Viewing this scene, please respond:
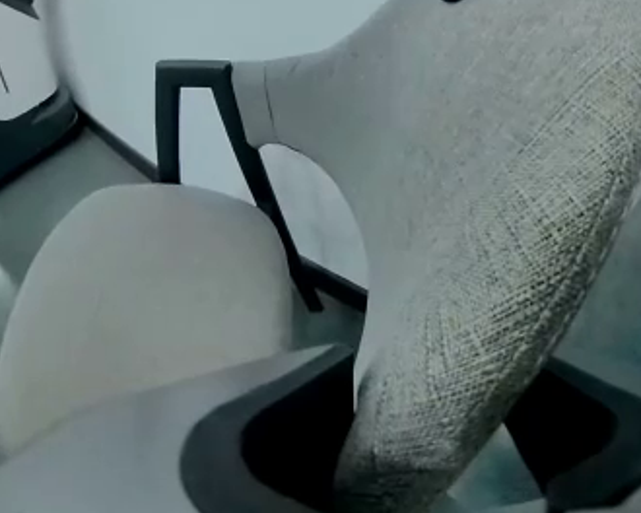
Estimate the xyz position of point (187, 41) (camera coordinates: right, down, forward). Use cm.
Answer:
(-31.9, -43.3, 54.1)

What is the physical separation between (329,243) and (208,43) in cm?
50.7

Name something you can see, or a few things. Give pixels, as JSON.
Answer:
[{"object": "backrest", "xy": [513, 201]}]

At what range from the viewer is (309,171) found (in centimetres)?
57.8

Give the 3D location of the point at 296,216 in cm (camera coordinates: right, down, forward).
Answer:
(-5.8, -9.2, 70.9)

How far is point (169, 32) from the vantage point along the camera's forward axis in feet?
1.814

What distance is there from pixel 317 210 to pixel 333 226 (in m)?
0.048

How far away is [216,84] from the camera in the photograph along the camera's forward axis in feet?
1.202

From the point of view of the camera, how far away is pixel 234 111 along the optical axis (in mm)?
385

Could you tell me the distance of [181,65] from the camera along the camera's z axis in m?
0.360

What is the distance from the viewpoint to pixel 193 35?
1.705ft

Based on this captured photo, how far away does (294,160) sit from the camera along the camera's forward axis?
581mm

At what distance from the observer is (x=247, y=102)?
371mm
